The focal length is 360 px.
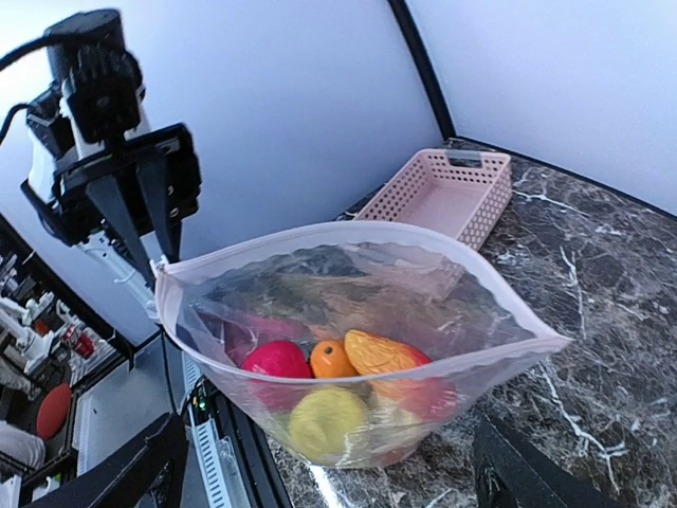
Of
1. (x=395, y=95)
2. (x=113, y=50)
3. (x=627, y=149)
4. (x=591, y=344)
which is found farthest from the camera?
(x=395, y=95)

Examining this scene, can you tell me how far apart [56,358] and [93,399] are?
19.65 inches

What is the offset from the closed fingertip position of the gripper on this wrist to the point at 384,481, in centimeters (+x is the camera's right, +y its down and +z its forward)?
(6.6, 21.6, 27.6)

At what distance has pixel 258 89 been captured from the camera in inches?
27.26

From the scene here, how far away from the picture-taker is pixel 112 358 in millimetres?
833

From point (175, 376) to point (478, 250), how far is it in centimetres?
63.2

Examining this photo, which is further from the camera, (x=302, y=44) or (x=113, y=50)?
(x=302, y=44)

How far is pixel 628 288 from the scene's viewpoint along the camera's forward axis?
1.235ft

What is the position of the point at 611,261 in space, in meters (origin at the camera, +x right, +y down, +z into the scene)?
(0.413, 0.011, 0.418)

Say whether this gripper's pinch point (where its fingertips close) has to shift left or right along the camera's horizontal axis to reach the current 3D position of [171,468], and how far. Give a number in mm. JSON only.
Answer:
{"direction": "left", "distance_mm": 45}

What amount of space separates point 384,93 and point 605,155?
519 millimetres

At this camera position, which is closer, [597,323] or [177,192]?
[177,192]

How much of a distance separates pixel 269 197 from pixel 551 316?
613 mm

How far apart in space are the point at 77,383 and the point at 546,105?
1.351 m

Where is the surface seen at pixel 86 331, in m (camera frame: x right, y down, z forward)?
(-0.711, 0.226, 0.885)

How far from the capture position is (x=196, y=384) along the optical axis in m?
0.631

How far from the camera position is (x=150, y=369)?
0.732m

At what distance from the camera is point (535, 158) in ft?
2.207

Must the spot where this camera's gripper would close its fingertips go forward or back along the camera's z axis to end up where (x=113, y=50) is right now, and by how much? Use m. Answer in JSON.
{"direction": "forward", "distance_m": 0.037}

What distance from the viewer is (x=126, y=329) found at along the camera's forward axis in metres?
0.793

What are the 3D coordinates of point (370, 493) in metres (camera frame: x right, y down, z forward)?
(0.050, 0.283, 0.364)

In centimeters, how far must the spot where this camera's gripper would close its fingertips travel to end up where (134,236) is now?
15.5

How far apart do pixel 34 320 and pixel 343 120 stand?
1.240 metres

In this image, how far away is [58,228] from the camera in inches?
16.94

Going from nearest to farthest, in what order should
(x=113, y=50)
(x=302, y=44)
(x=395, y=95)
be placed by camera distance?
(x=113, y=50)
(x=302, y=44)
(x=395, y=95)

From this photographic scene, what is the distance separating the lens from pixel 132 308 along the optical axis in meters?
0.781

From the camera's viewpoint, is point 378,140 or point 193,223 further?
point 378,140
